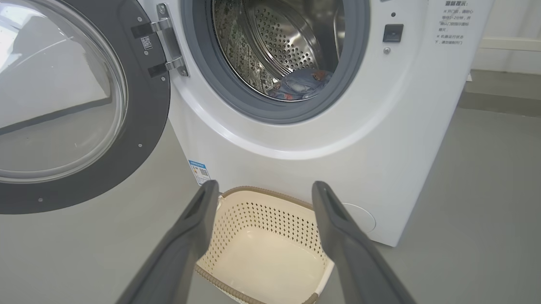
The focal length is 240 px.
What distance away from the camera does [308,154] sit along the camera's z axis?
470 millimetres

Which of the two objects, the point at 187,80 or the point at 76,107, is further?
the point at 187,80

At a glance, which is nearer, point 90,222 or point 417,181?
point 417,181

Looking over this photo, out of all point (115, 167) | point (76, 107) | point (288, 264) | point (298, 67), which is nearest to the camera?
point (76, 107)

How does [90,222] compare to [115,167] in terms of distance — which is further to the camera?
[90,222]

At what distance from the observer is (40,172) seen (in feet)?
1.23

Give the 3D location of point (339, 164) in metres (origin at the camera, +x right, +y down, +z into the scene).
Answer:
(0.123, 0.023, 0.441)

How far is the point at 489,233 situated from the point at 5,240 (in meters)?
1.33

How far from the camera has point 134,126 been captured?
0.45m

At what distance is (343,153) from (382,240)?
0.753 ft

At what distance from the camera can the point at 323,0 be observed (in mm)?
589

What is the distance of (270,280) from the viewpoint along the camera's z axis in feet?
1.71

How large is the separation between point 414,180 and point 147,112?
496mm

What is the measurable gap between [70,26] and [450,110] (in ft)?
1.77

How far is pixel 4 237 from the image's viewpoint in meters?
0.69

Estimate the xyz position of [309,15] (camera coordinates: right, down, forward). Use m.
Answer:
(0.101, -0.362, 0.627)

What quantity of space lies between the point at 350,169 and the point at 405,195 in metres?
0.10

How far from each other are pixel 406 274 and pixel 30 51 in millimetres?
740

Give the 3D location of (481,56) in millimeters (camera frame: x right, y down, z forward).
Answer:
(806, -365, 919)

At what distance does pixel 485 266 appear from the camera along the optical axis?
0.48m

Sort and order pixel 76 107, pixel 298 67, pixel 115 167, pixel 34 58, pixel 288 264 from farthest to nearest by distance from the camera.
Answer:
pixel 298 67
pixel 288 264
pixel 115 167
pixel 76 107
pixel 34 58

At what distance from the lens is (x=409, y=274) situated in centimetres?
48.3

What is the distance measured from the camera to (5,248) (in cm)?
65.3
